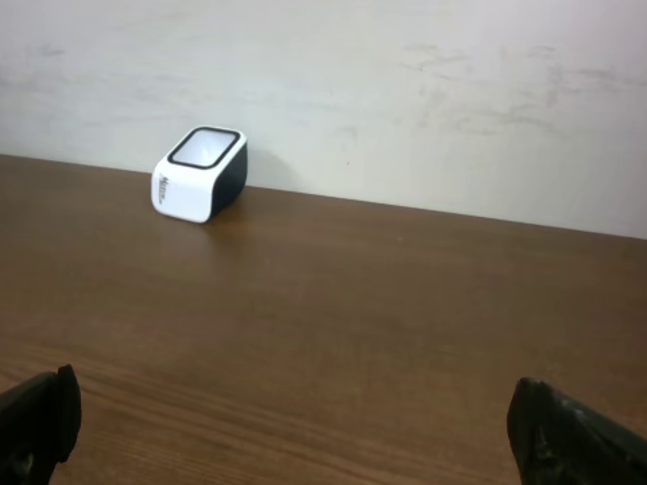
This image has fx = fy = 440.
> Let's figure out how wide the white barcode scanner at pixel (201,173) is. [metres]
Roughly 0.117 m.
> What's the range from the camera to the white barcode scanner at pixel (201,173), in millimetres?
Roughly 529 mm.
